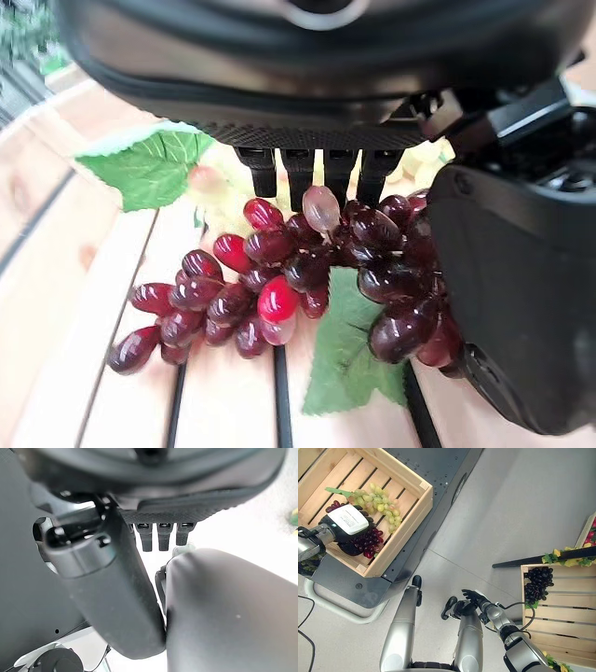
- Compare the depth of the spot at pixel [244, 152] and the spot at pixel [25, 273]; which is closer to the camera?
- the spot at pixel [244, 152]
- The spot at pixel [352, 319] is how far from the camera?
- 11.5 centimetres
- farther from camera: the spot at pixel [404, 350] or the spot at pixel [194, 296]?
- the spot at pixel [194, 296]
- Distance of the spot at pixel [568, 57] from the lens?
- 4.3 centimetres
- At what distance from the camera does the spot at pixel [555, 417] appear?
- 7.0 centimetres
- Report the point-to-point distance between the spot at pixel [555, 417] and the spot at pixel [25, 273].
- 33.6 centimetres
- How far is the spot at pixel [568, 57] from the spot at pixel [194, 296]?
- 16.0 centimetres
- how far is it the spot at pixel [404, 350] to the spot at pixel [244, 152]
- 9.4 centimetres
